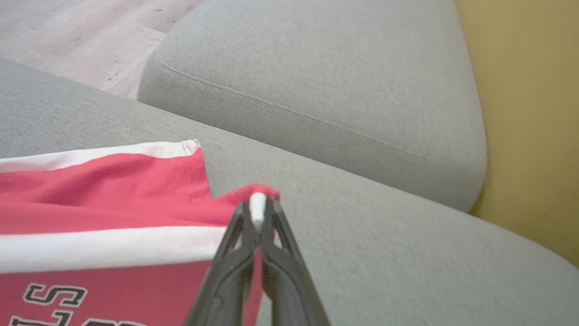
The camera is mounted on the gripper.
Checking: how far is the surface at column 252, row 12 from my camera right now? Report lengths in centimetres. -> Around 54.2 cm.
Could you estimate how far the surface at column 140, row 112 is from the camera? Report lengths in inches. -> Around 13.1 in.
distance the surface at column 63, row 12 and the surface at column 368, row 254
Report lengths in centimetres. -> Around 136.2 cm.
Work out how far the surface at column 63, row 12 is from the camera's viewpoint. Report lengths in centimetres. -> Around 106.5 cm.
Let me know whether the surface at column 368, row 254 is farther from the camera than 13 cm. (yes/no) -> Yes.
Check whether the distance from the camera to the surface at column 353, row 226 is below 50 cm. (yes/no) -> Yes.
